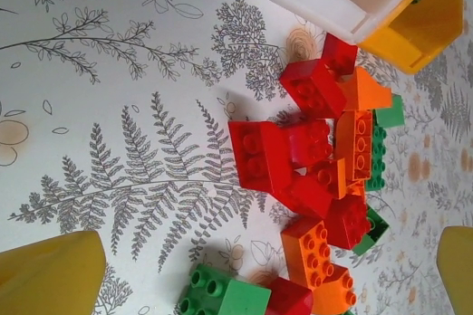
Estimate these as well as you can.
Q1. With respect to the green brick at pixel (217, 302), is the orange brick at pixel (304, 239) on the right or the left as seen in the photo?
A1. right

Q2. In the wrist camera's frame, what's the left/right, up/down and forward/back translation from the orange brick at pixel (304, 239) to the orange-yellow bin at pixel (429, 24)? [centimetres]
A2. right 14.7, then up 19.0, then forward 11.1

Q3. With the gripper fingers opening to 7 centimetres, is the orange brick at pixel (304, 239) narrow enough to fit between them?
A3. yep

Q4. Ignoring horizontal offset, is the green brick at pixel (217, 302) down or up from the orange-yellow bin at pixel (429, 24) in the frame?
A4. down

